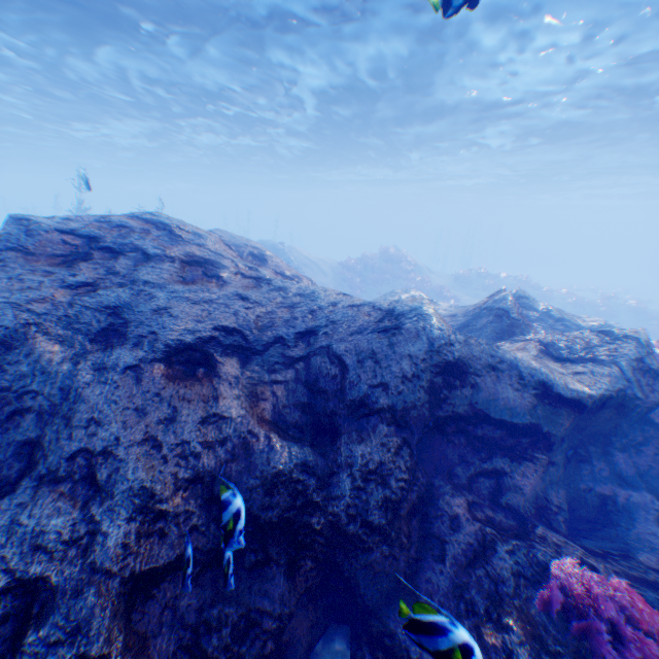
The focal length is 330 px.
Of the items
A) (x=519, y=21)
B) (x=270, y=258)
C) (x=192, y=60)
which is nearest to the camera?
(x=270, y=258)

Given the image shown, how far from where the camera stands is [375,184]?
4800cm

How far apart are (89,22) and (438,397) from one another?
18.2 meters

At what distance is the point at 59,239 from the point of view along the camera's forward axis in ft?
16.0

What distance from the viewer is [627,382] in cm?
513

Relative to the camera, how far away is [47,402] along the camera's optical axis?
137 inches

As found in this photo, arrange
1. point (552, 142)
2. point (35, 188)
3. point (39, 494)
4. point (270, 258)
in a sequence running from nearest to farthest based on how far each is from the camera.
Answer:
1. point (39, 494)
2. point (270, 258)
3. point (552, 142)
4. point (35, 188)

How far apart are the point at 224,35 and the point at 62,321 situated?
1456cm

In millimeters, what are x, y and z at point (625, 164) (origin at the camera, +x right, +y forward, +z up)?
(27150, 30219, 15157)

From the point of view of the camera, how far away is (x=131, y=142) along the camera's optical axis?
29859 millimetres

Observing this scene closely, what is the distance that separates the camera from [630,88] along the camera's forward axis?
51.9ft

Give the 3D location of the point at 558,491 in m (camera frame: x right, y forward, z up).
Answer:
(3.60, 5.18, -2.55)

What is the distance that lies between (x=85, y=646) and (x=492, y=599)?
368cm

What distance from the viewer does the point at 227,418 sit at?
12.7 ft

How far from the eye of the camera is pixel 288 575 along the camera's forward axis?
3.33 meters

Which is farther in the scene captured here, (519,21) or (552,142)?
(552,142)

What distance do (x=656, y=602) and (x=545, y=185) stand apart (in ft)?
168

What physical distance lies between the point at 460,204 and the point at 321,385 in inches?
2949

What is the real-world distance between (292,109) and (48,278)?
67.7 ft

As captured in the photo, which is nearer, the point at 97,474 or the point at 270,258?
the point at 97,474

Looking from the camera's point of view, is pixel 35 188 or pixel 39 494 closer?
pixel 39 494

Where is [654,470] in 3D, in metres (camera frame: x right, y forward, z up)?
(5.60, 5.68, -2.42)

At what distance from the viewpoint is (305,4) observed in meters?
11.0
